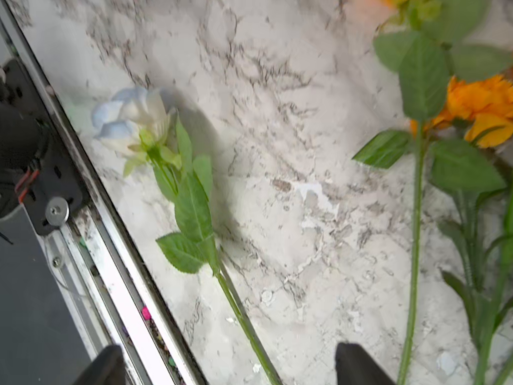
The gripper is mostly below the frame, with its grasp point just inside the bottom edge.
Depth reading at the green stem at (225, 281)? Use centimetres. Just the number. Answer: 31.1
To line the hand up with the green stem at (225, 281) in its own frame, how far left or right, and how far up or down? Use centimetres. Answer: right 0.1, down 13.2
